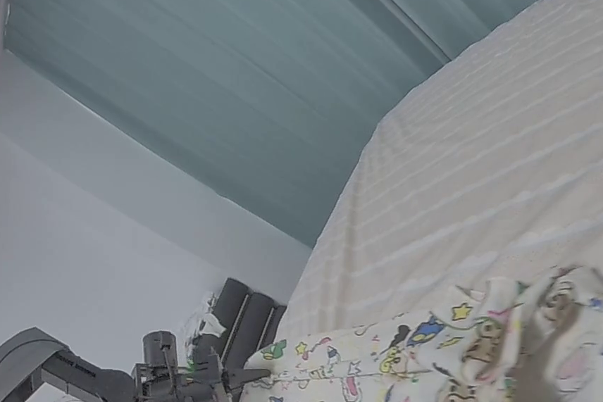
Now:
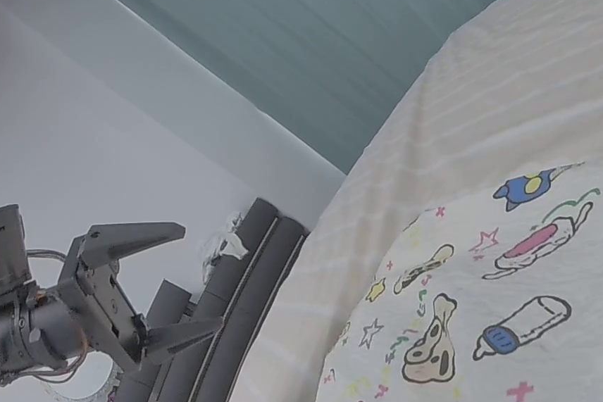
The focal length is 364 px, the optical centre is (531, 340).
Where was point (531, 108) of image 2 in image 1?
[416, 230]
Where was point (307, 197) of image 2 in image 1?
[273, 272]
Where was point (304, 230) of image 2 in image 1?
[274, 303]
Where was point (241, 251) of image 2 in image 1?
[219, 329]
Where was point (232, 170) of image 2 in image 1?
[201, 255]
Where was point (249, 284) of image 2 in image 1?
[230, 358]
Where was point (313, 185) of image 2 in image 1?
[277, 260]
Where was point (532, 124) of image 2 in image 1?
[415, 245]
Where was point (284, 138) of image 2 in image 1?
[246, 220]
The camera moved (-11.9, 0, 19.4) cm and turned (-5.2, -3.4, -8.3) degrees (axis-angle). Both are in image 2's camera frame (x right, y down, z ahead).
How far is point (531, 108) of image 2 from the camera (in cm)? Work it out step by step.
In image 1: (416, 230)
Lens distortion: too large to triangulate
Estimated depth: about 34.9 cm
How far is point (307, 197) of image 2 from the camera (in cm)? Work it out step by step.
In image 1: (273, 272)
Lens distortion: too large to triangulate
Estimated depth: about 184.7 cm
